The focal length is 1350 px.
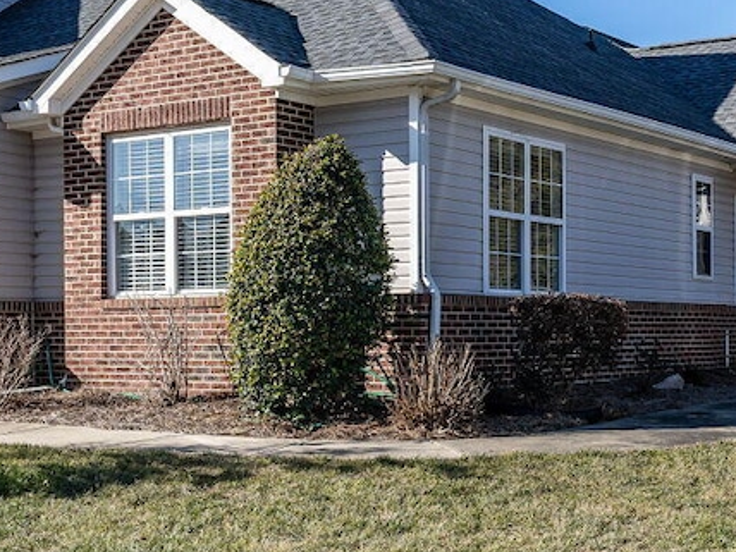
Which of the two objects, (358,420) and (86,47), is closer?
(358,420)

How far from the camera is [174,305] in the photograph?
14209 mm

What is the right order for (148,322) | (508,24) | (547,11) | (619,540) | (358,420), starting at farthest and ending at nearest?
(547,11)
(508,24)
(148,322)
(358,420)
(619,540)

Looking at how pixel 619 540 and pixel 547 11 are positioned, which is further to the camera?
pixel 547 11

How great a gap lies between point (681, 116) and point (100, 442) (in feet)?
35.8

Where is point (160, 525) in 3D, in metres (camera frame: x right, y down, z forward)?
(-1.24, 1.49, 8.10)

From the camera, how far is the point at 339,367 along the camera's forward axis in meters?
12.0

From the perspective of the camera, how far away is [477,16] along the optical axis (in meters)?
16.7

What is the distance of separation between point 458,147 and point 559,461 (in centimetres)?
489

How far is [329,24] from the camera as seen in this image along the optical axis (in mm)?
14512

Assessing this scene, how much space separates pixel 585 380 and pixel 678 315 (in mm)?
3047

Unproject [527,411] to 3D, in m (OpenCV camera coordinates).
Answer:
(1.52, 1.30, 12.88)

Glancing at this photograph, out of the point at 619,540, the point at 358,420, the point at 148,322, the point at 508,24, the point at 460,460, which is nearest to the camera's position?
the point at 619,540

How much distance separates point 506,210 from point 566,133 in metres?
1.65

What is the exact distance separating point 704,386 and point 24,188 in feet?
28.1

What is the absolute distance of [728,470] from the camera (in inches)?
383

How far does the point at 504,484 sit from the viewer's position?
9.08 metres

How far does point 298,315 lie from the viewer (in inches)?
465

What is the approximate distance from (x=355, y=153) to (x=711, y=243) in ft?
24.1

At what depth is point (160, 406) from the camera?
13.2 meters

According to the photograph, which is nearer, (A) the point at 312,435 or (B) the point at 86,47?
(A) the point at 312,435

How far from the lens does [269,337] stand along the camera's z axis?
11.9 metres

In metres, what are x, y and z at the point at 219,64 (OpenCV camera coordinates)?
(-1.51, -2.16, 13.78)
